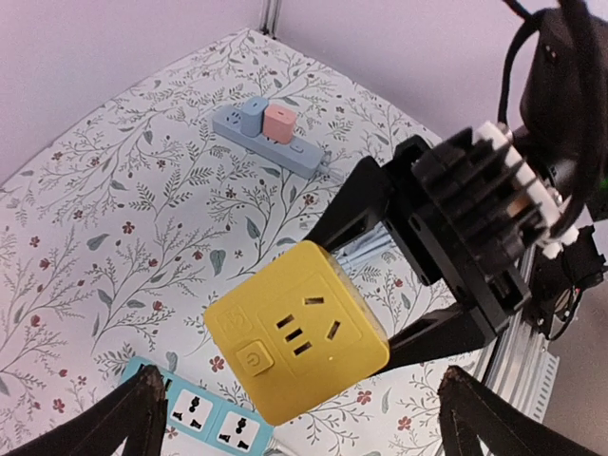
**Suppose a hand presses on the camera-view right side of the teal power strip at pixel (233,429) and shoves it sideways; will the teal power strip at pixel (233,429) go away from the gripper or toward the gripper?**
Away from the gripper.

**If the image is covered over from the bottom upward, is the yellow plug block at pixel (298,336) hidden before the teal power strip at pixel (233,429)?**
No.

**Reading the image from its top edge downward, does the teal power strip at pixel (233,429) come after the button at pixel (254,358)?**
Yes.

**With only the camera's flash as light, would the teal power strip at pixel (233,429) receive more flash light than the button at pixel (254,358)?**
No.

